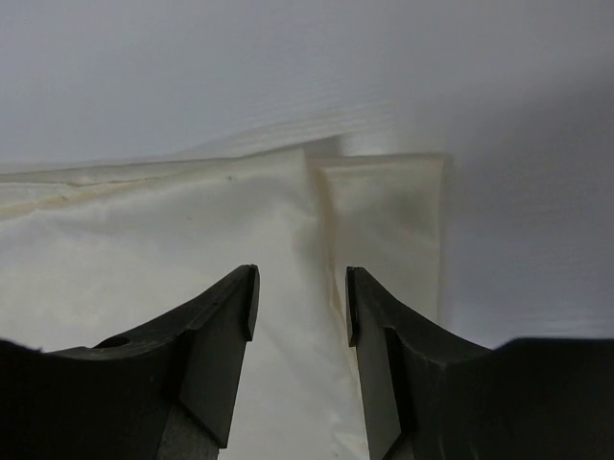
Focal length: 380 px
Which of these two is further from the camera: the point at 204,417, the spot seen at 174,231? the spot seen at 174,231
Distance of the point at 480,125 from the lens (millimetres)? 151 mm
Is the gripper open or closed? The gripper is open, with a gap between its two fingers.
From this vantage point, how far off is the point at 573,364 (millimetres)? 32 mm
Is the point at 279,376 more than 100 mm from where the picture was taken? yes
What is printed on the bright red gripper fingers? The gripper fingers are black, not red.
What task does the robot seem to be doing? Possibly folding or picking up cloth.
